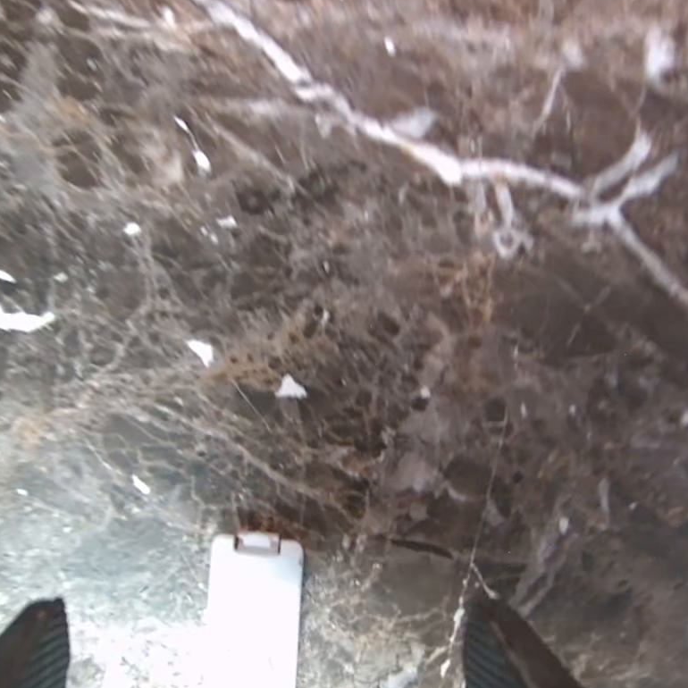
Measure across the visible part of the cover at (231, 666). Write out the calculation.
Physical size ≈ 2.7 cm
Opposite edges: (196, 664), (296, 670)
Size in the image = sqrt((296 - 196)^2 + (670 - 664)^2) = 100 px
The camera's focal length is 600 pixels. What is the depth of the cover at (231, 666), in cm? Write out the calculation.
Depth = focal length * physical size / size in the image = 600 * 2.7 / 100 = 16.2 cm
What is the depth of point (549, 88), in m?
0.183
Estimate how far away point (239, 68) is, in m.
0.189
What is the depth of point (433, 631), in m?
0.166
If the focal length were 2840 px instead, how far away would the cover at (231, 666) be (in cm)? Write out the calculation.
Depth = focal length * physical size / size in the image = 2840 * 2.7 / 100 = 76.7 cm
